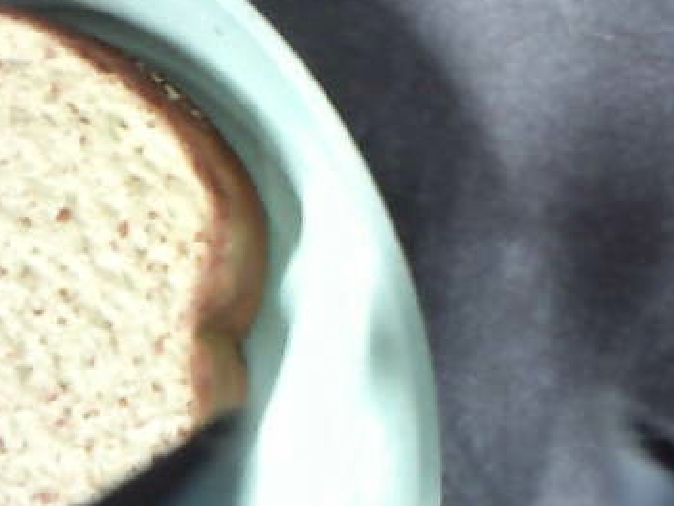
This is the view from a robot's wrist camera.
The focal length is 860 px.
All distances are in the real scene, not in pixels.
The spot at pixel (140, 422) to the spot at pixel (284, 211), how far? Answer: 0.045 m.
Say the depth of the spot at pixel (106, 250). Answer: 0.159 m.
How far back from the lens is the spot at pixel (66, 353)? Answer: 0.163 m.
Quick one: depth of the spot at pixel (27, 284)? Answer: 0.166 m.
